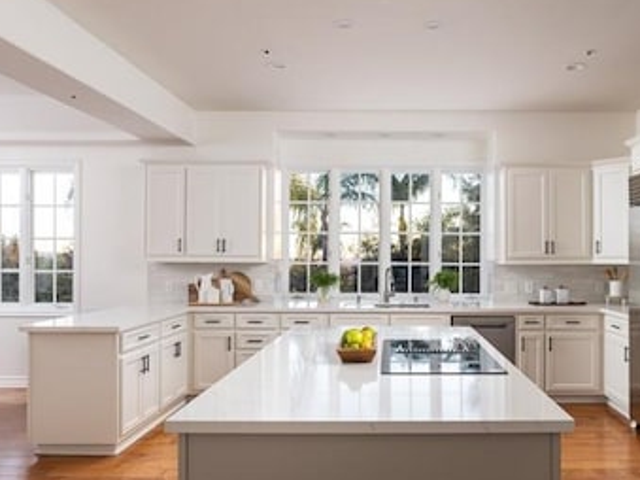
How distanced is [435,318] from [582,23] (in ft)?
9.08

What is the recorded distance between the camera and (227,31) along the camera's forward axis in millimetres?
4051

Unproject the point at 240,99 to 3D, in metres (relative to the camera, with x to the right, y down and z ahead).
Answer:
(-0.70, -1.27, 5.85)

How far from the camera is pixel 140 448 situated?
14.8ft

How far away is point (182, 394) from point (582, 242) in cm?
393

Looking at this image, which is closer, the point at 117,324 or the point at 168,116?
the point at 117,324

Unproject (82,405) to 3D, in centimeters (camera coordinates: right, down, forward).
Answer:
(-156, 110, 435)

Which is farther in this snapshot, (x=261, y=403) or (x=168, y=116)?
(x=168, y=116)

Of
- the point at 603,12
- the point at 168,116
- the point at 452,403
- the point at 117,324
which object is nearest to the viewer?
the point at 452,403

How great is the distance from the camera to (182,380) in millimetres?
5635

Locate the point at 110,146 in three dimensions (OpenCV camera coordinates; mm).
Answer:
(-2054, -925, 6555)

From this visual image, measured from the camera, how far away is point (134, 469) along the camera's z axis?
4.06m

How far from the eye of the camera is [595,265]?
233 inches

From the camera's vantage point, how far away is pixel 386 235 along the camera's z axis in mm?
6450

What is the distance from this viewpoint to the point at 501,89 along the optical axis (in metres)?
5.22

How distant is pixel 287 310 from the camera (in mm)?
5687

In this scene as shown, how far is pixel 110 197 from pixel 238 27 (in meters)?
3.17

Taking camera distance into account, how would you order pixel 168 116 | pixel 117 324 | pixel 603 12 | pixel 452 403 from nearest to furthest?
pixel 452 403
pixel 603 12
pixel 117 324
pixel 168 116

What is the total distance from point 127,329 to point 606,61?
12.7 feet

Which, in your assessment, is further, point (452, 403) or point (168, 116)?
point (168, 116)

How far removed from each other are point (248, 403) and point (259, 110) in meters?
4.63

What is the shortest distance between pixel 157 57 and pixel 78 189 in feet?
7.98

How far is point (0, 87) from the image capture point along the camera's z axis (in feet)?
20.1
